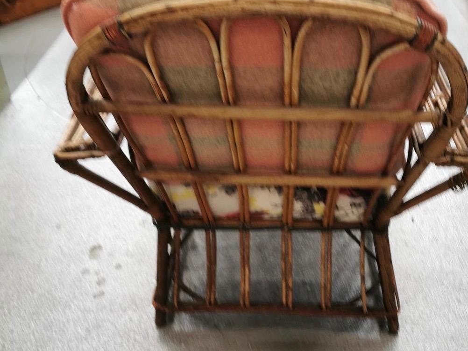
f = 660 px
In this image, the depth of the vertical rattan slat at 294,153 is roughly 1203 mm.
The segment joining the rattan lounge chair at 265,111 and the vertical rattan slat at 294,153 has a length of 141 mm.
